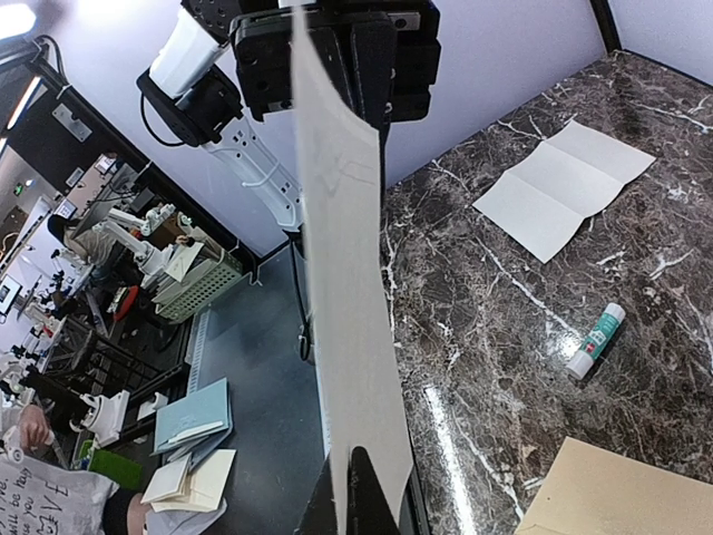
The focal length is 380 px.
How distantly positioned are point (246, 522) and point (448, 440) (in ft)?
1.083

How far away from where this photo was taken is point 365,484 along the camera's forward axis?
0.073 meters

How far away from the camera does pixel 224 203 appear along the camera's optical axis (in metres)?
0.815

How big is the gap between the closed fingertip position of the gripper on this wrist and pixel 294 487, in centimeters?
45.7

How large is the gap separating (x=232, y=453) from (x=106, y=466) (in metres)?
1.894

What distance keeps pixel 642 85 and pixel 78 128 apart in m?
1.205

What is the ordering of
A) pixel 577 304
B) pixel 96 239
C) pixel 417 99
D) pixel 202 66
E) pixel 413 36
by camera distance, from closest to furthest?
pixel 413 36
pixel 417 99
pixel 202 66
pixel 577 304
pixel 96 239

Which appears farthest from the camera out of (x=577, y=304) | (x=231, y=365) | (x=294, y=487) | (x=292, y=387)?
(x=231, y=365)

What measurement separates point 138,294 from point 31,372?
7.410 feet

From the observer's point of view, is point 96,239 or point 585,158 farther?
point 96,239

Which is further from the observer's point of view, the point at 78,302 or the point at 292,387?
the point at 78,302

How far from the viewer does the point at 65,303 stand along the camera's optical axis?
2749 millimetres

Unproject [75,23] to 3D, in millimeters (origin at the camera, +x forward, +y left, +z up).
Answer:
(501, 521, 470)

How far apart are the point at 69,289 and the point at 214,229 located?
10.406 ft

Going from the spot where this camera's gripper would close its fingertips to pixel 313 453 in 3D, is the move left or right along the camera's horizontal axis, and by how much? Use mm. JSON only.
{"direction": "left", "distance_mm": 46}

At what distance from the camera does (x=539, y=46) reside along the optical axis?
24.82 inches

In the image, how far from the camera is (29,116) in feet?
2.041

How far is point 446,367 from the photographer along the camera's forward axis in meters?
0.456

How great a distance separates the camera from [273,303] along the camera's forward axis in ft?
2.537

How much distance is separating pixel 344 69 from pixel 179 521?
0.704 metres

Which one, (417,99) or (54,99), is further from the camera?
(54,99)

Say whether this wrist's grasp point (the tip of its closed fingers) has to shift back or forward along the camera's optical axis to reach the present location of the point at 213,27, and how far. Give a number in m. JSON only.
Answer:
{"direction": "forward", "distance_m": 0.154}

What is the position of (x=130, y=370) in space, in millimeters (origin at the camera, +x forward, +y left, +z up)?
(2661, 1726, -819)

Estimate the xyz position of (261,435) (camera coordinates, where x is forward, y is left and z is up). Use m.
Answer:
(0.567, 0.137, -0.269)

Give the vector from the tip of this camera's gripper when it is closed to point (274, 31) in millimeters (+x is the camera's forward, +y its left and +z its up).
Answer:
(46, 31, 153)

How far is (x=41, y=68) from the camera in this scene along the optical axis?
52.2cm

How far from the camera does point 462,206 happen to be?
61.3 centimetres
